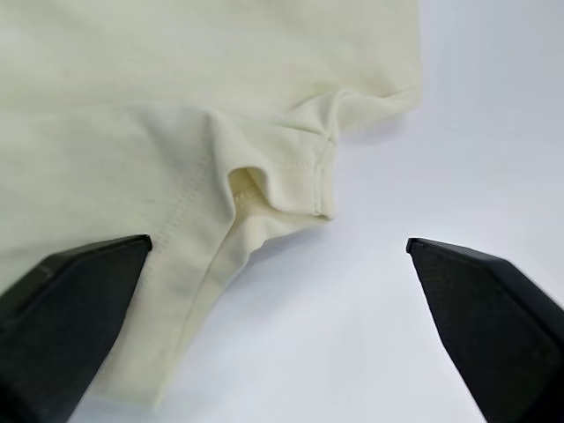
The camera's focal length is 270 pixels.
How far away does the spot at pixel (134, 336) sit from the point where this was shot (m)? about 0.091 m
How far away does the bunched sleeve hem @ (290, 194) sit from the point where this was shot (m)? about 0.104 m
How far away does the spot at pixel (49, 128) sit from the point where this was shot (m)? about 0.092 m
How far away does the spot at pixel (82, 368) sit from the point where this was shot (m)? about 0.067 m
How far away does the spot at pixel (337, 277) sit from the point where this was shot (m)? about 0.134 m
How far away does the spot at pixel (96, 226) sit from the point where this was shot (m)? about 0.095 m
